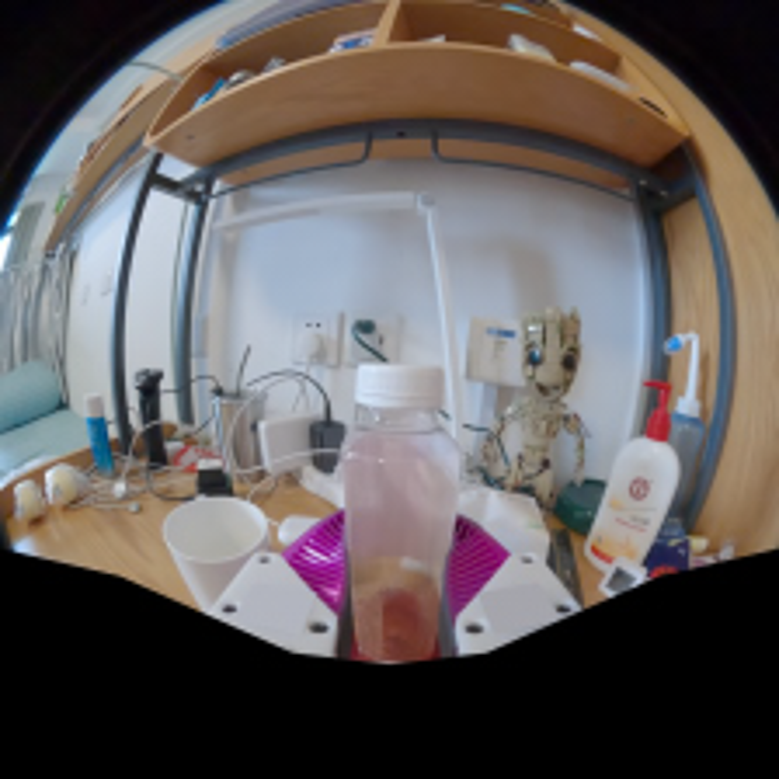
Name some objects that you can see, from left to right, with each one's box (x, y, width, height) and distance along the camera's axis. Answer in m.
white cup: [163, 497, 105, 115], 0.176 m
black power adapter: [198, 459, 35, 35], 0.300 m
metal pen holder: [212, 393, 56, 90], 0.361 m
white power adapter: [257, 414, 66, 62], 0.367 m
white power adapter: [299, 330, 24, 35], 0.457 m
black power adapter: [310, 414, 34, 59], 0.367 m

